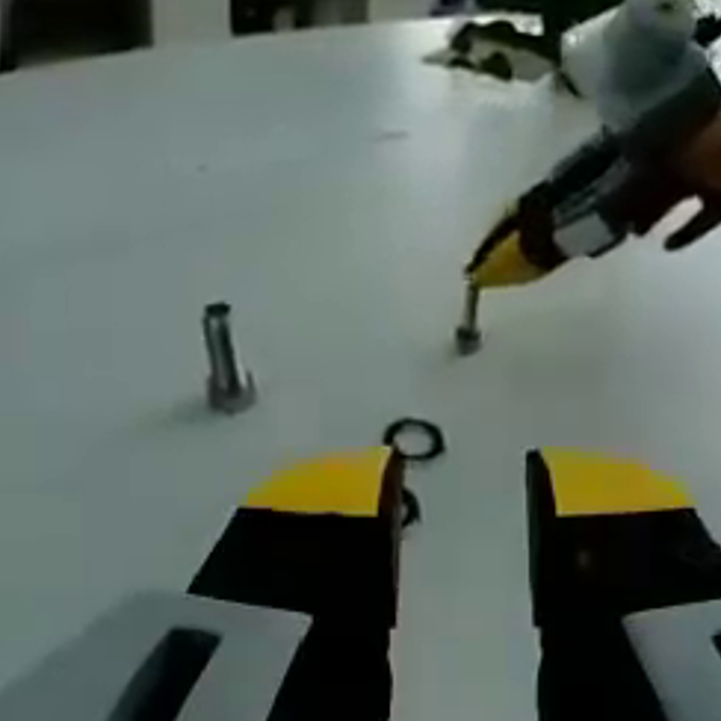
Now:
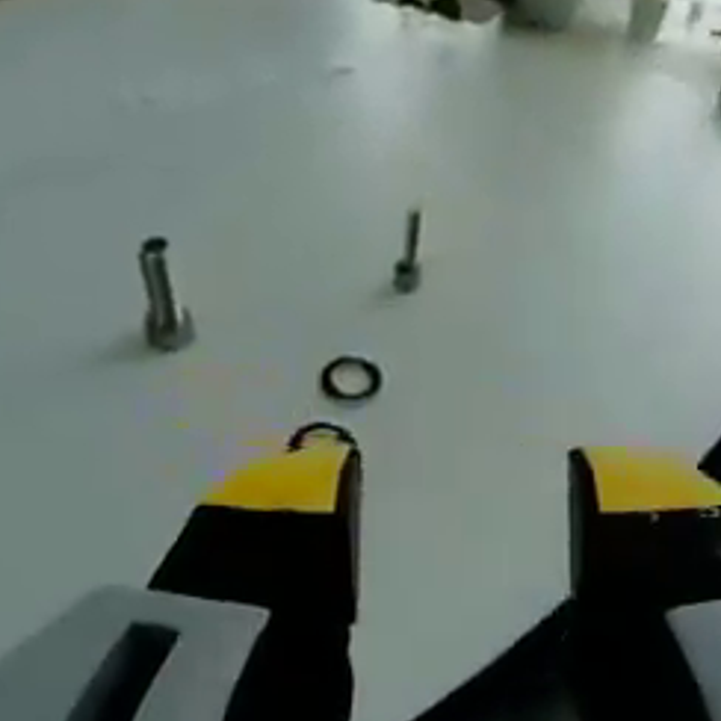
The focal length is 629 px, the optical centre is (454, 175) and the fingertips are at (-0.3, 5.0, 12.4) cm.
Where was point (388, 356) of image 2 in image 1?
[450, 419]
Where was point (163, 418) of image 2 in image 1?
[223, 477]
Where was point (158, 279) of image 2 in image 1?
[220, 343]
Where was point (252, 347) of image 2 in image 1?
[315, 409]
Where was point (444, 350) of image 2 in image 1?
[508, 412]
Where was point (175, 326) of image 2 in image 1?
[238, 389]
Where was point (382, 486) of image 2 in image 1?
[444, 544]
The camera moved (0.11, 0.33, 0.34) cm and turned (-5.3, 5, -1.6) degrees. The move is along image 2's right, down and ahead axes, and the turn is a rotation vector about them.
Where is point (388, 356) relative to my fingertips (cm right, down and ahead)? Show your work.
In image 1: (450, 419)
Lens distortion: small
Without the rotation = (450, 419) rotated by (5.3, -5, 1.6) degrees = (390, 354)
Parallax in x = 390 - 388 = 2 px, too small to triangulate
Depth by eye ≈ 35.9 cm
Right of the camera ≈ -3.9 cm
Down from the camera ≈ 10.6 cm
Offset = (right, down, depth) - fingertips = (-3.9, 10.6, 35.9) - (-0.3, 5.0, 12.4) = (-3.6, 5.6, 23.5) cm
Between the fingers? no
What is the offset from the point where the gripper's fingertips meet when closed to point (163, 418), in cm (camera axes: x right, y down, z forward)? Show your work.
In image 1: (223, 477)
Lens distortion: too large to triangulate
Depth by eye ≈ 28.7 cm
Right of the camera ≈ -15.2 cm
Down from the camera ≈ 12.7 cm
Offset = (right, down, depth) - fingertips = (-15.2, 12.7, 28.7) - (-0.3, 5.0, 12.4) = (-14.9, 7.7, 16.3) cm
Between the fingers? no
